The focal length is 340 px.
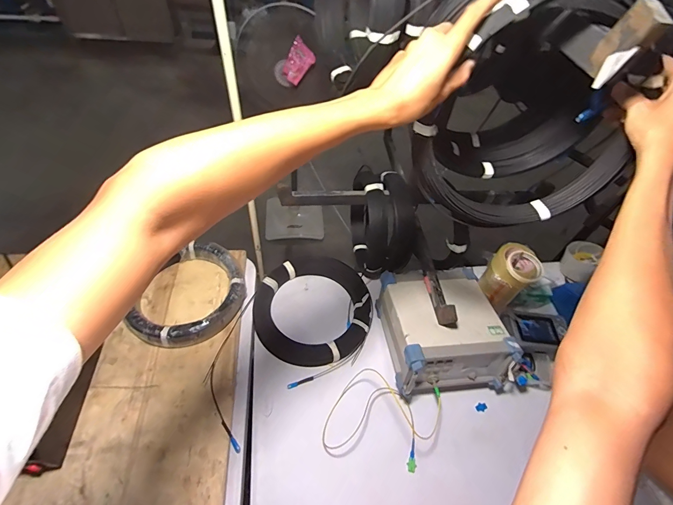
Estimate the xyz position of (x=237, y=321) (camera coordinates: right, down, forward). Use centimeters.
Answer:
(-27.7, 19.2, 95.6)

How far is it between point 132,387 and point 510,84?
1114mm

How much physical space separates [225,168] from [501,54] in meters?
0.713

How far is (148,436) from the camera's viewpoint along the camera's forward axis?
2.514 ft

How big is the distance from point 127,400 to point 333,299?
0.577 meters

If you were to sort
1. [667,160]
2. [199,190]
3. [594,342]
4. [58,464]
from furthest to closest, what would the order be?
[58,464] → [667,160] → [594,342] → [199,190]

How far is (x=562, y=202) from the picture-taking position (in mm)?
492

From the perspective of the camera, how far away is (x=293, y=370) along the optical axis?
2.929 ft

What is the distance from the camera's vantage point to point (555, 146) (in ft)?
1.882

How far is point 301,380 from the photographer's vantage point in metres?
0.881

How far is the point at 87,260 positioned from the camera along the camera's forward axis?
224 millimetres

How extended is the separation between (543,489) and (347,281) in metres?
0.796

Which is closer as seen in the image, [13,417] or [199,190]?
[13,417]

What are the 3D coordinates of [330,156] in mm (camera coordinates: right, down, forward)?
(-46, -779, 2764)

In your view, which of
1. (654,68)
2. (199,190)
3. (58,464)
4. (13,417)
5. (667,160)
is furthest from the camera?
(58,464)

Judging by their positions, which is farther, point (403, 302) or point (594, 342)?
point (403, 302)

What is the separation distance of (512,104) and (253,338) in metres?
0.855

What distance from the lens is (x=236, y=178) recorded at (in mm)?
285

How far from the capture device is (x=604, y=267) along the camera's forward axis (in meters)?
0.335

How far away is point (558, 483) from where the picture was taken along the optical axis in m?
0.235

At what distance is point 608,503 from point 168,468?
2.610 ft

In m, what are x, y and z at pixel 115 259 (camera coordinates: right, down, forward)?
(-0.146, 0.005, 0.225)

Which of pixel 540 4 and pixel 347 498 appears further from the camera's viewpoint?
pixel 347 498
